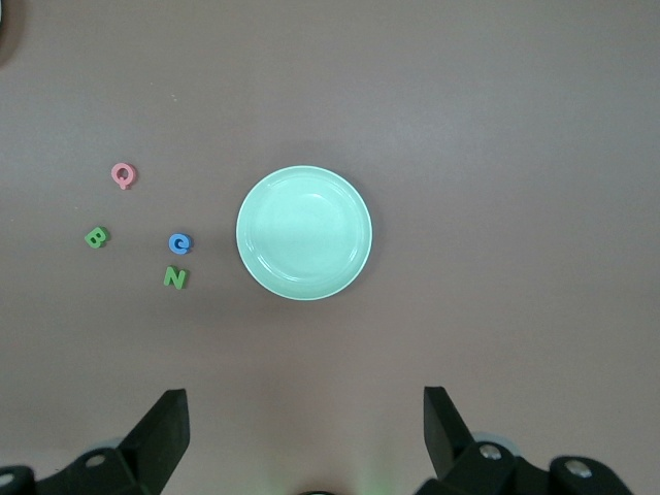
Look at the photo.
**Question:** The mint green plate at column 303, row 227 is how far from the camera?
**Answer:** Estimated at 23.8 in.

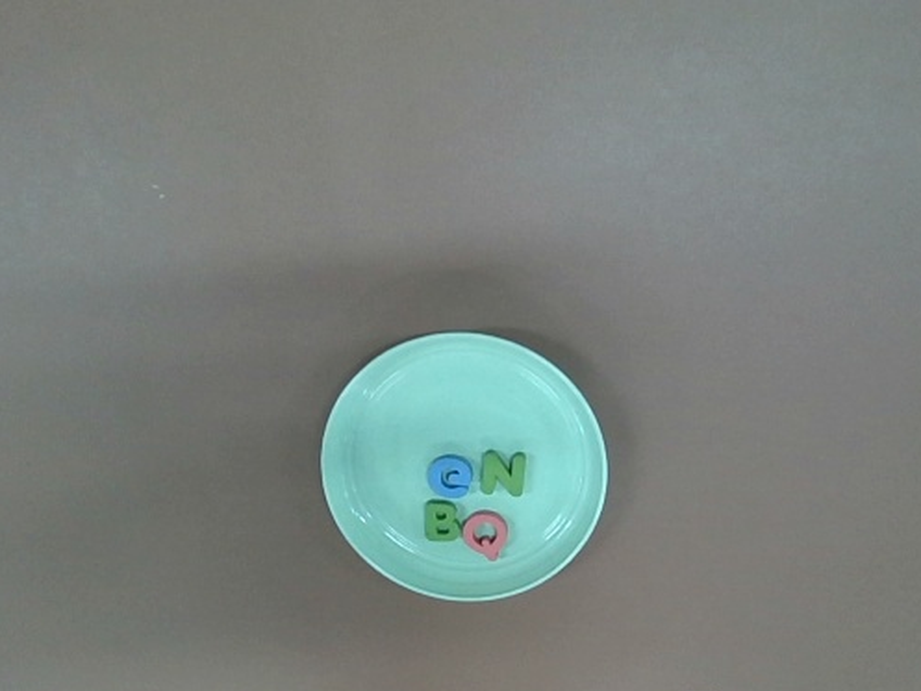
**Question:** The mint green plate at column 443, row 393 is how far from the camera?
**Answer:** Estimated at 19.7 in.

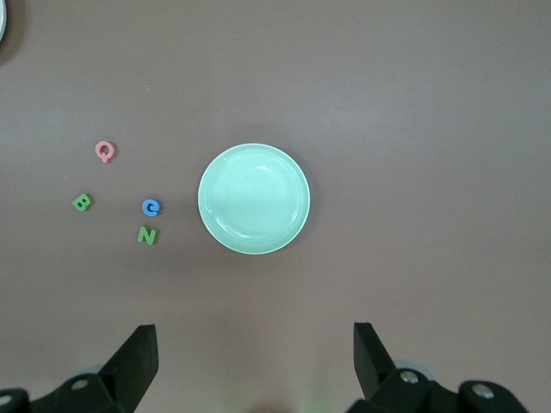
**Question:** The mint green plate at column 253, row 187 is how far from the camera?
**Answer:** Estimated at 24.0 in.

